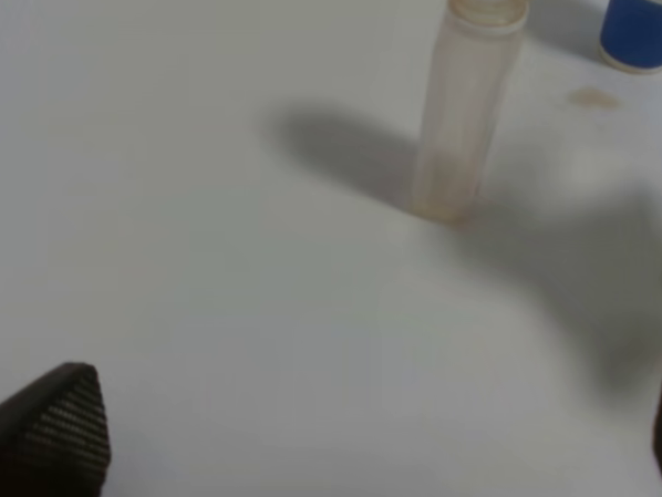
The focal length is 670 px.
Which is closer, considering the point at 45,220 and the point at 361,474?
the point at 361,474

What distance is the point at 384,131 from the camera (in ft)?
1.635

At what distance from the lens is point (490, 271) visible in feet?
1.381

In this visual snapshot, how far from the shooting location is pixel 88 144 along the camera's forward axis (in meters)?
0.473

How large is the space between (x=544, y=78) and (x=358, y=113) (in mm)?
162

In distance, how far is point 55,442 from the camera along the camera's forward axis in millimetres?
108

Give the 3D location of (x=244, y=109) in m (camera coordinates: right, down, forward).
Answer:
(-0.065, -0.105, 0.506)

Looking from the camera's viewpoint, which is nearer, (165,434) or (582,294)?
(165,434)

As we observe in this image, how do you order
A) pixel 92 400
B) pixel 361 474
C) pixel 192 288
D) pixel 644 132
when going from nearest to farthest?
pixel 92 400, pixel 361 474, pixel 192 288, pixel 644 132

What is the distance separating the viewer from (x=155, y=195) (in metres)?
0.446

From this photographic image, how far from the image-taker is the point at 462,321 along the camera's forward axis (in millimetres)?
396

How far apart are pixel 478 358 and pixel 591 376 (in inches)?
2.48

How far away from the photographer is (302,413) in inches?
13.94

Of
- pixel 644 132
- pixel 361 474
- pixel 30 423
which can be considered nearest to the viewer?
pixel 30 423

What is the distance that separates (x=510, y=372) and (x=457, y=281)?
0.066 metres

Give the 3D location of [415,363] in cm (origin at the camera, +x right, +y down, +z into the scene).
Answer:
(4.8, 6.5, 37.7)

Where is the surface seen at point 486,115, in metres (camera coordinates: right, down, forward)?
(0.089, -0.076, 0.384)

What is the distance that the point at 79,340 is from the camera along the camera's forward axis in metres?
0.374

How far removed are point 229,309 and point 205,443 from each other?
0.267ft

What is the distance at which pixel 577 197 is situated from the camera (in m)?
0.466

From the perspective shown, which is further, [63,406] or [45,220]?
[45,220]

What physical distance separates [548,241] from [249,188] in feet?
0.659

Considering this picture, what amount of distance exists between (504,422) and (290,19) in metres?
0.388
